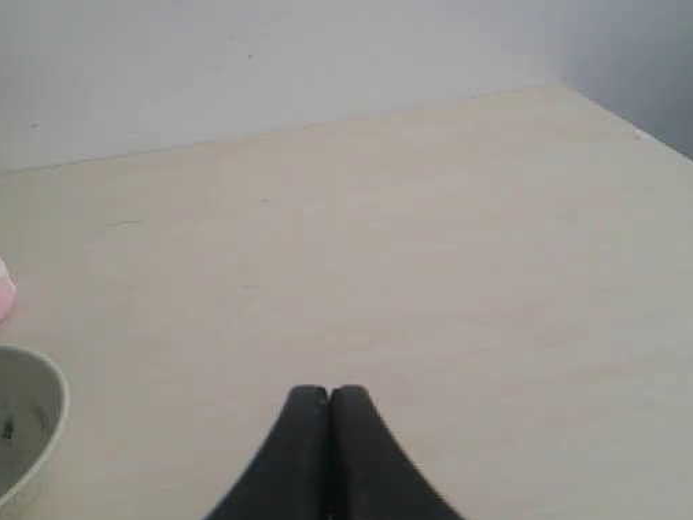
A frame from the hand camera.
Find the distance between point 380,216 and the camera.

20.9 in.

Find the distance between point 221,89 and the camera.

26.1 in.

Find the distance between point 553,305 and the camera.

16.6 in.

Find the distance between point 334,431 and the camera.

3.9 in.

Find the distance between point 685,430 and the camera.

13.2 in.

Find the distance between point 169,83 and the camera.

25.6 in.

